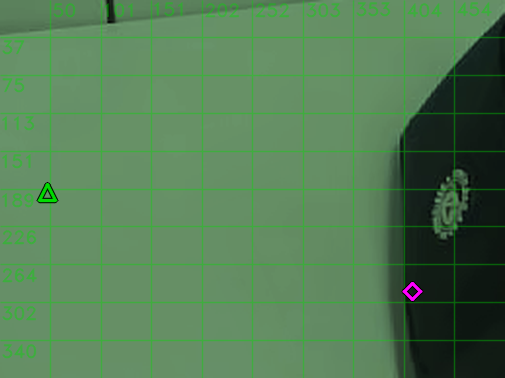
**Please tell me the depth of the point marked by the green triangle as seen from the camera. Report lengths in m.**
0.499

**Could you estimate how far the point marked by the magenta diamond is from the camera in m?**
0.425

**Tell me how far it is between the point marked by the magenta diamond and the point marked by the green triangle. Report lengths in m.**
0.196

